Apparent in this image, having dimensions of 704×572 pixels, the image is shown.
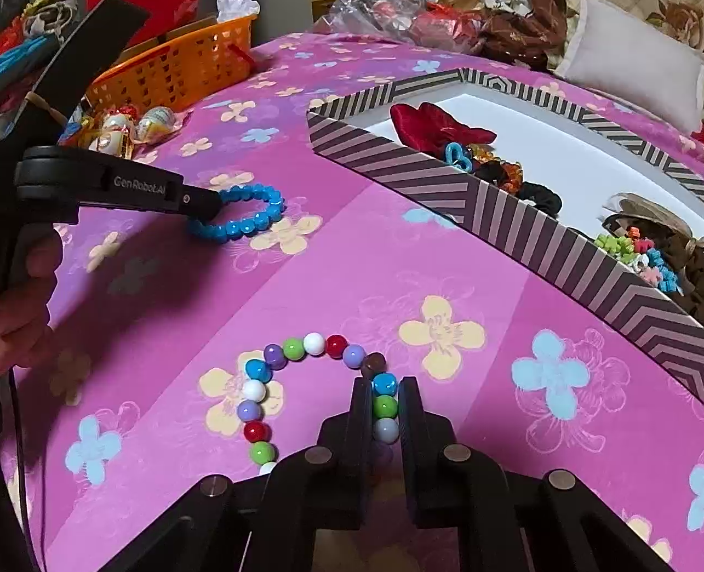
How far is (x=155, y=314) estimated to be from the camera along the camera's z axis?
0.166 metres

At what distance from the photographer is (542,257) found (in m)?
0.150

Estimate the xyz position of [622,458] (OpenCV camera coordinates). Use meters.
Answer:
(0.112, 0.071, 0.093)

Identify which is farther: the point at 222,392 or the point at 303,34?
the point at 303,34

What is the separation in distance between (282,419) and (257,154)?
9.09 inches

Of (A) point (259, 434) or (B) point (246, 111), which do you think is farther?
(B) point (246, 111)

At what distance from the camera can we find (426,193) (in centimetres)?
19.2

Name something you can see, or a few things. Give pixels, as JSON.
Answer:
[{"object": "pillow", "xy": [643, 73]}, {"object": "red bow", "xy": [440, 125]}]

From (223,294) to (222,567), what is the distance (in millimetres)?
141

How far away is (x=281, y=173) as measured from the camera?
0.806 feet

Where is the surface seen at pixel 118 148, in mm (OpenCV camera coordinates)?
(-287, -170, 315)

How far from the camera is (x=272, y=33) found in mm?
1281

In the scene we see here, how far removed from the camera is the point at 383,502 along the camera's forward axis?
10.1cm

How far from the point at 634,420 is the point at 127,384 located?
0.796 ft

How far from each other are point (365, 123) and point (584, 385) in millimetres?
263

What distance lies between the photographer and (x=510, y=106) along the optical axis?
1.014ft

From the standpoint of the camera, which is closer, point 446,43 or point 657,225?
point 657,225

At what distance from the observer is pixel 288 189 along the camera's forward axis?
229 millimetres
